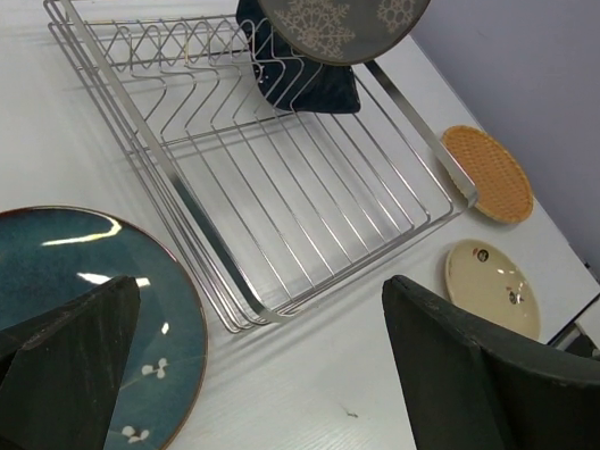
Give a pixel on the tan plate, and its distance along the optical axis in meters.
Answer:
(489, 172), 0.715 meters

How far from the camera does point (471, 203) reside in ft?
1.608

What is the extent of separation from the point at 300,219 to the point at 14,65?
326 millimetres

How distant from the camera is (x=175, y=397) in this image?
0.323 m

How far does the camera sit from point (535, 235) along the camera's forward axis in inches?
27.65

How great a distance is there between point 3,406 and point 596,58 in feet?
2.860

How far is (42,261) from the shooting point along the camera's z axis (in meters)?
0.332

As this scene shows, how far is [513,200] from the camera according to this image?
70.1 centimetres

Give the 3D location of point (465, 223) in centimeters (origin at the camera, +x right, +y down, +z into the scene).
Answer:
(23.1, -0.2, 63.3)

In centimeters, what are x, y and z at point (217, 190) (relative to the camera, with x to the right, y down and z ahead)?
(-8.6, -3.6, 45.9)

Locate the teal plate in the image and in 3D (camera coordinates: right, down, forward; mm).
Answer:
(36, 283), at (-201, 45, 327)

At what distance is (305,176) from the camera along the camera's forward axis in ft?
1.736

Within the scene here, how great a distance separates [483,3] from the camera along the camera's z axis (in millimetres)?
818

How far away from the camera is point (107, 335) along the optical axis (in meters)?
0.118

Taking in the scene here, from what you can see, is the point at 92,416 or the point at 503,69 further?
the point at 503,69

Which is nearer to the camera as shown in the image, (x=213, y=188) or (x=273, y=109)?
(x=213, y=188)

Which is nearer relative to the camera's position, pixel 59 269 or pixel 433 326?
pixel 433 326

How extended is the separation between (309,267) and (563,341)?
0.381 meters

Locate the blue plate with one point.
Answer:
[298, 66]

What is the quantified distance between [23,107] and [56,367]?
401 millimetres
